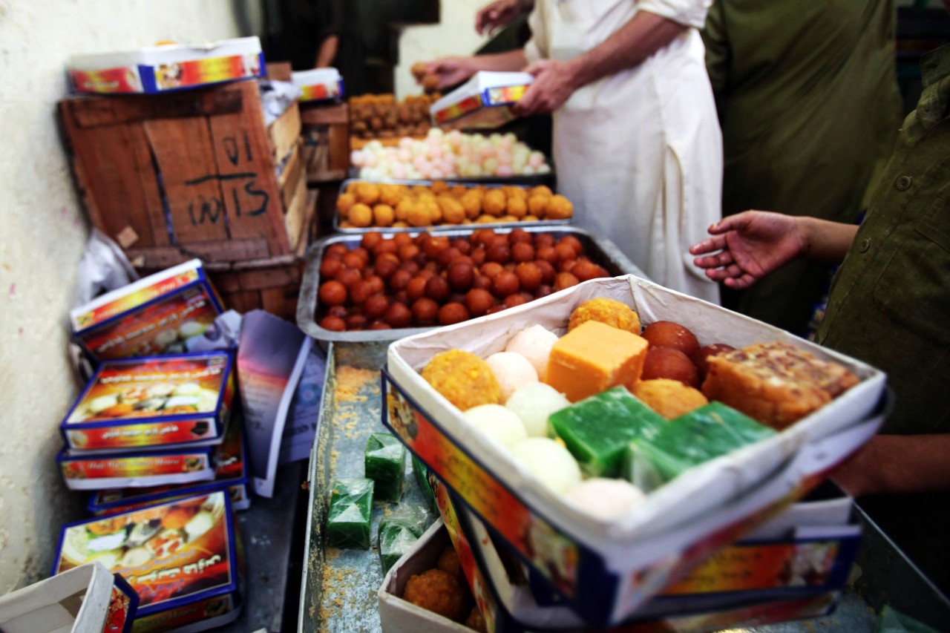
The estimated depth of the spot at pixel (254,464) from the camera is thirty-four inches.
The estimated depth of the wooden crate near (188,174) from the camera is thirty-six inches.
The estimated depth of the spot at pixel (908,356) from the camera is twenty-three inches.
The estimated depth of the tray of gulab jamun near (440,277) from the camera is thirty-five inches.
The estimated depth of the box with food photo print near (623,432) from the camera is sixteen inches.
The estimated depth of the tray of round yellow sweet near (445,205) from the camera is forty-three inches.
The 3D distance between the box with food photo print near (623,432) and the tray of gulab jamun near (440,277) comes to twenty inches.
From the camera's viewpoint, the closer of the spot at pixel (229,112) and the spot at pixel (573,24) is the spot at pixel (229,112).
